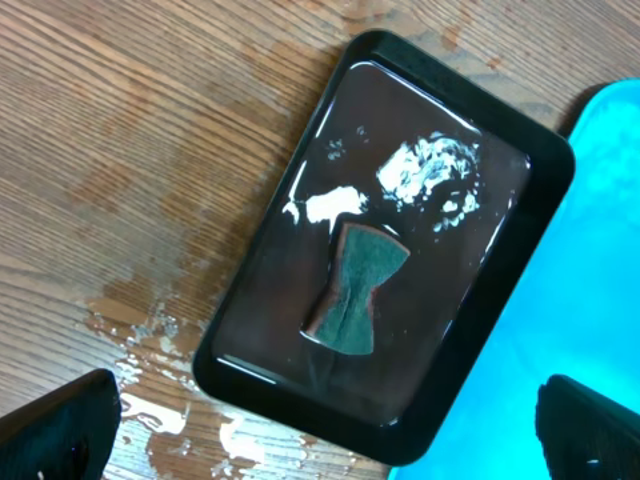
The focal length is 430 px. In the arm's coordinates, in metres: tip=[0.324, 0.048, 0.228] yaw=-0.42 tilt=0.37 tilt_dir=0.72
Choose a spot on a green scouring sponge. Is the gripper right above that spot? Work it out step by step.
Green scouring sponge: at (371, 258)
Going straight down, the gripper lands at: (278, 248)
Error right in the picture ~ 0.064 m
Error up in the picture ~ -0.003 m
Picture right, in the arm's axes = (cos(yaw), sin(yaw)) = (cos(-0.42), sin(-0.42)) = (0.913, -0.408)
Picture up, in the arm's axes = (-sin(yaw), cos(yaw)) = (0.408, 0.913)
Move = error right * picture right + error up * picture up = 0.064 * (0.913, -0.408) + (-0.003) * (0.408, 0.913) = (0.057, -0.029) m
New position = tip + move = (0.324, 0.048) + (0.057, -0.029) = (0.381, 0.019) m
Length of the move = sqrt(0.057**2 + (-0.029)**2) = 0.064 m
Lined up (within 0.02 m)? 0.064 >= 0.02, so no
